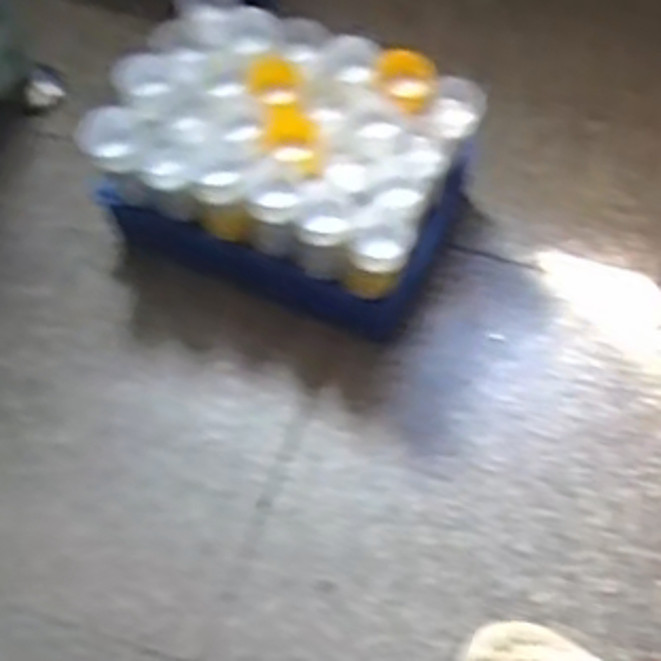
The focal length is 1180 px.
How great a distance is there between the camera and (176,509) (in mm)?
1362

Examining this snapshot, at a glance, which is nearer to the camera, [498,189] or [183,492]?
[183,492]

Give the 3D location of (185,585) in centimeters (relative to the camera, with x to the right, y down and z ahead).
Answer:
(-15.7, 28.0, 132.3)

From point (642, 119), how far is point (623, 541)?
58.3 centimetres

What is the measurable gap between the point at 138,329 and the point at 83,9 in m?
0.49

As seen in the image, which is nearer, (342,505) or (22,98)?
(342,505)

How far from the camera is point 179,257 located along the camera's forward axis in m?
1.44

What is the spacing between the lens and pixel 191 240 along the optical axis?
56.16 inches

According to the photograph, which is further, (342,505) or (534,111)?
(534,111)

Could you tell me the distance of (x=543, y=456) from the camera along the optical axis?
1364mm

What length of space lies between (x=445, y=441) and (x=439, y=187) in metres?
0.30

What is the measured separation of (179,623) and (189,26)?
2.213 ft

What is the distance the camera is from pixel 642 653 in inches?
49.13

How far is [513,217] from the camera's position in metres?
1.50

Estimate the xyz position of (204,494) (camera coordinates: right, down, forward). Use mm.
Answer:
(-141, 187, 1369)

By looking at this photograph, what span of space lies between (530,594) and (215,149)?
608mm

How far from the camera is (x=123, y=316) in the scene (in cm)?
147.3

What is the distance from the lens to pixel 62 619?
4.243 feet

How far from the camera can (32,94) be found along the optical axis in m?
1.59

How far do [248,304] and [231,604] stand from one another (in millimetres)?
360

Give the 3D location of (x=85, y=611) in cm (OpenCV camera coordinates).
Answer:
(-25.8, 30.0, 130.0)
